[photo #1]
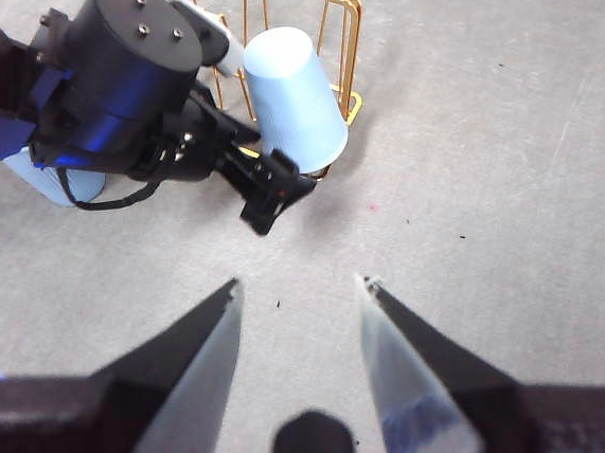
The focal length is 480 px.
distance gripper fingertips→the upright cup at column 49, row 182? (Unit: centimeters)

~35.8 cm

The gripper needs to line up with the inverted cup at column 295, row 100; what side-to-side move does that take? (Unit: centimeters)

Left 0.9 cm

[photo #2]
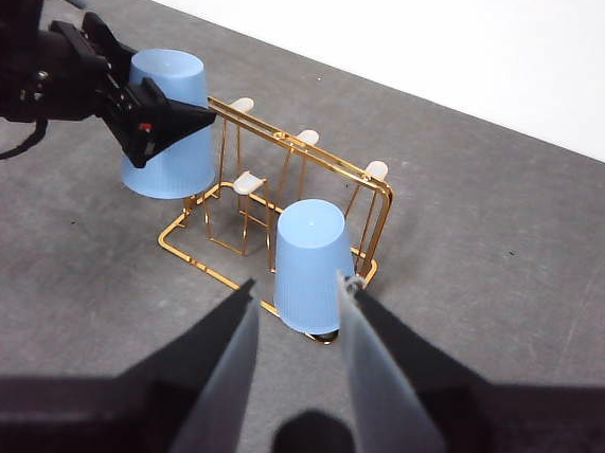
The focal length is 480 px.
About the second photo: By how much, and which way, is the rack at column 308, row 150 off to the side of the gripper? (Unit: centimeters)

Right 0.2 cm

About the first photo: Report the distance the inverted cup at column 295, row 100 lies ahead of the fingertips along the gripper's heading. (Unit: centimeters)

~25.8 cm

